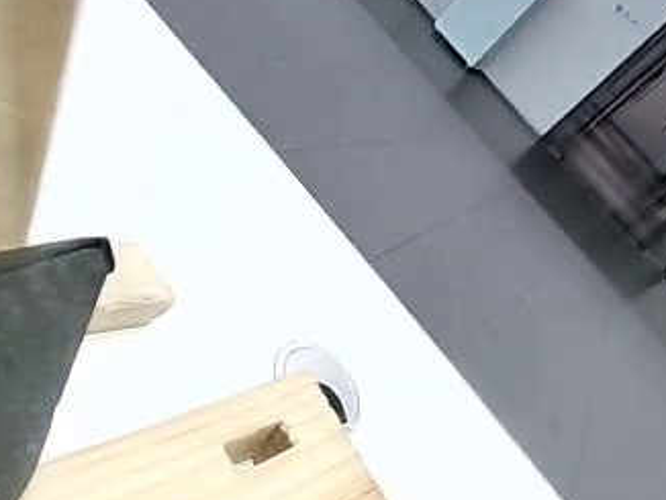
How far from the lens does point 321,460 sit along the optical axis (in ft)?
0.82

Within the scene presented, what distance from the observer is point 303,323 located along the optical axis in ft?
1.14

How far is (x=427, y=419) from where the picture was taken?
1.203ft

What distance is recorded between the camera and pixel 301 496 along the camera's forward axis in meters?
0.23

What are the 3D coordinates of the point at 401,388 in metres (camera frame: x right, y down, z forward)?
(0.041, 0.082, 0.369)

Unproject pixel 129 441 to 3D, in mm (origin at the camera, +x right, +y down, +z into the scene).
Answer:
(-63, 60, 208)

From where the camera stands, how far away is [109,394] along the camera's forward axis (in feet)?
0.81

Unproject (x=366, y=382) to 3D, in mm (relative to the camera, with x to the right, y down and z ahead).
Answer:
(20, 74, 351)

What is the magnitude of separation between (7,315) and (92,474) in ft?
0.45

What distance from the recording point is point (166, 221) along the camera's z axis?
1.089 ft

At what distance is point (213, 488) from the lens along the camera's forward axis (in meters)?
0.22

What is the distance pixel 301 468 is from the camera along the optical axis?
243 mm

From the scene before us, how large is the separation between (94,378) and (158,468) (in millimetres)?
57

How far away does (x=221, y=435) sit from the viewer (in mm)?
230
